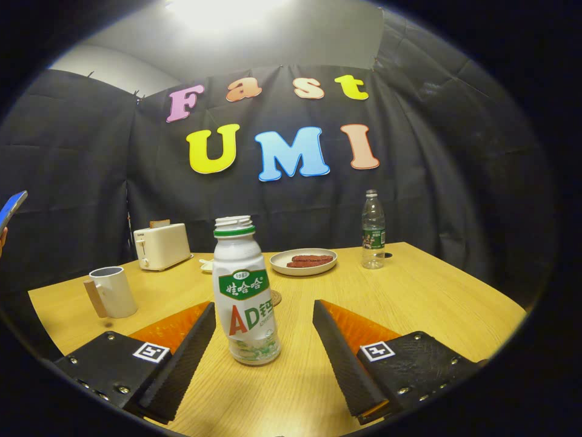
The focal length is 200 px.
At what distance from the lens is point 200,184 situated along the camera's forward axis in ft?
3.324

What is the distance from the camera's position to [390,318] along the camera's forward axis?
254mm

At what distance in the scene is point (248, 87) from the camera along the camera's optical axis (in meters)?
0.971

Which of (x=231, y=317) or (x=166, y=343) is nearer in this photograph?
(x=166, y=343)

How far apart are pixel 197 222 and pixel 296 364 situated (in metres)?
1.008

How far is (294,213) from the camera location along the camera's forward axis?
0.954m

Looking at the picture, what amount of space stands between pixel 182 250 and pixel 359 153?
3.159ft

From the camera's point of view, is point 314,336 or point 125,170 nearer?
point 314,336

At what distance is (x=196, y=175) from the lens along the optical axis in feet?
3.339

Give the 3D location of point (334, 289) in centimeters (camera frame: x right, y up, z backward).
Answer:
(9.7, -17.3, -39.5)

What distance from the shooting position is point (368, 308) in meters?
0.298

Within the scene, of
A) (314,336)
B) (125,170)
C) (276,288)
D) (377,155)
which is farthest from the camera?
(125,170)

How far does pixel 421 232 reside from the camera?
0.856 meters

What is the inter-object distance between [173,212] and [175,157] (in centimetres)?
40.1

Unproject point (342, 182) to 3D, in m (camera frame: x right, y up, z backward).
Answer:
(0.250, 0.199, -0.926)

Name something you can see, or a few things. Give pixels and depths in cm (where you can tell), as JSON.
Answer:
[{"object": "cream toaster", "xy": [162, 246], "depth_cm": 59.0}, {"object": "phone", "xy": [5, 220]}, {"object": "plate", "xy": [303, 261], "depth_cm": 56.3}, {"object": "cup", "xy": [113, 292], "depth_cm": 23.7}, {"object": "clear water bottle", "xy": [373, 230]}, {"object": "wooden table", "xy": [420, 297], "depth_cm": 29.2}]

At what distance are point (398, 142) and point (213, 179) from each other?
1018 mm

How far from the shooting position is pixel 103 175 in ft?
2.877
